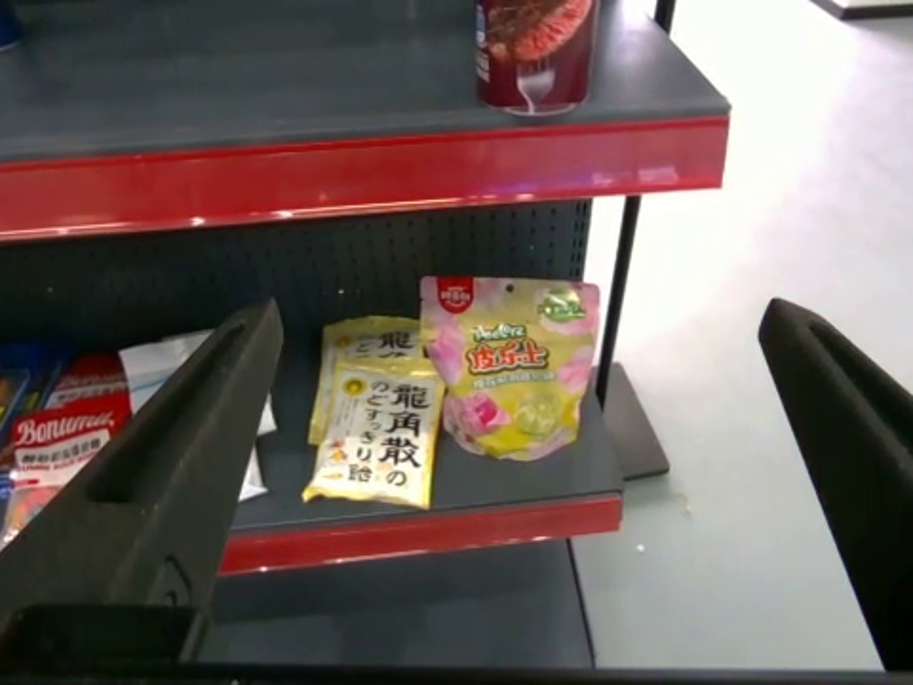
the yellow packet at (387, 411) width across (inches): 4.7
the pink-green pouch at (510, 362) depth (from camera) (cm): 62.6
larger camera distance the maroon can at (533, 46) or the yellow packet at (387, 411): yellow packet
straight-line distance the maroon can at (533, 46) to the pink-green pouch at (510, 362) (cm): 35.0
